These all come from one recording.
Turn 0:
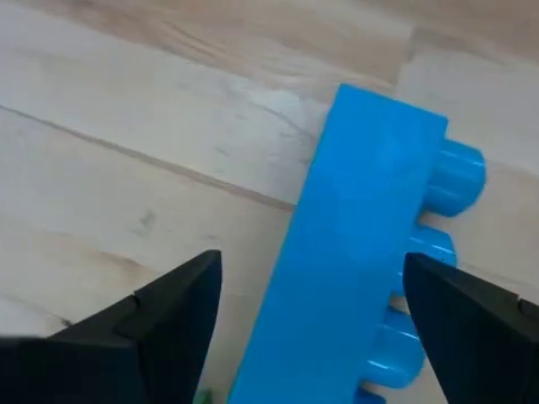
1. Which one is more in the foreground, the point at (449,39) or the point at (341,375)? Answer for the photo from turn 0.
the point at (341,375)
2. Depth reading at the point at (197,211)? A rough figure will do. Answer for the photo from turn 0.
approx. 15 centimeters
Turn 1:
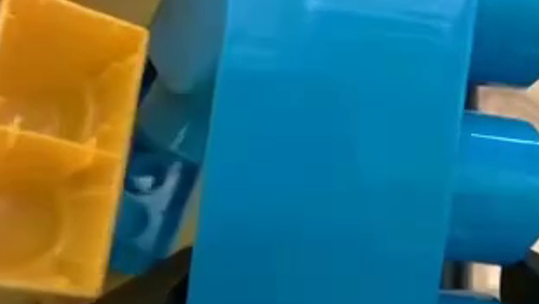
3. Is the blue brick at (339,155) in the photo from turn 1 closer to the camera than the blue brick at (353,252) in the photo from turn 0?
yes
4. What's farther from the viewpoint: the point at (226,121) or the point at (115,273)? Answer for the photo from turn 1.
the point at (115,273)
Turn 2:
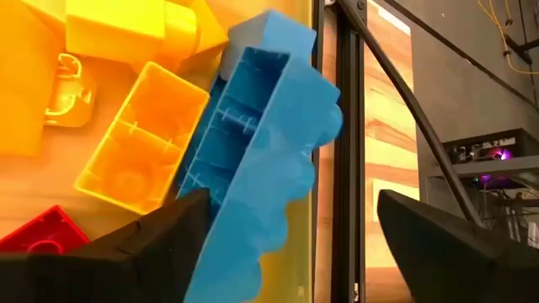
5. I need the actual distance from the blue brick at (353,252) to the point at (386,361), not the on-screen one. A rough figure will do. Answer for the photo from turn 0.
approx. 4 centimeters
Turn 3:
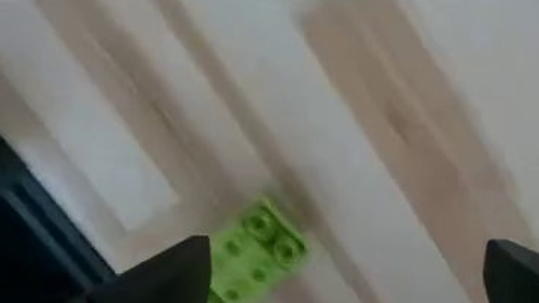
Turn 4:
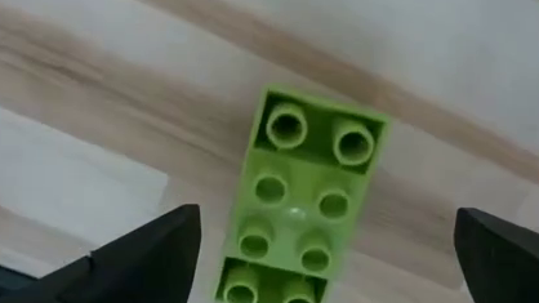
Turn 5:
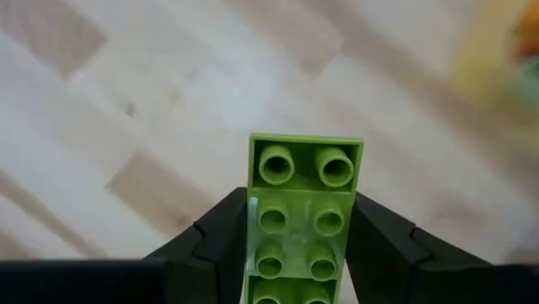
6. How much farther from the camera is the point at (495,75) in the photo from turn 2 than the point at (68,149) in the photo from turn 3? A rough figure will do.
270 centimeters
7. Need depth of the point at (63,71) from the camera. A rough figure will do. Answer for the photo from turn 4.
approx. 12 centimeters
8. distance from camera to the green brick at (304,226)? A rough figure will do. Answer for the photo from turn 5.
approx. 9 centimeters
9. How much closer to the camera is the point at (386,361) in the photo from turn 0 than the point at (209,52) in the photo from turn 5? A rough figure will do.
12 centimeters
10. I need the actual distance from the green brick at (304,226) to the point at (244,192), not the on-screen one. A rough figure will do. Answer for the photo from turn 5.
approx. 2 centimeters
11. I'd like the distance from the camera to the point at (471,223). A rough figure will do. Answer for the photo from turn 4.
approx. 10 centimeters
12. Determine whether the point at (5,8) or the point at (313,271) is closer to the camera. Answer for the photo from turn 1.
the point at (313,271)
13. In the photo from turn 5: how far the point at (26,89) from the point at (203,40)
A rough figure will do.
approx. 13 centimeters
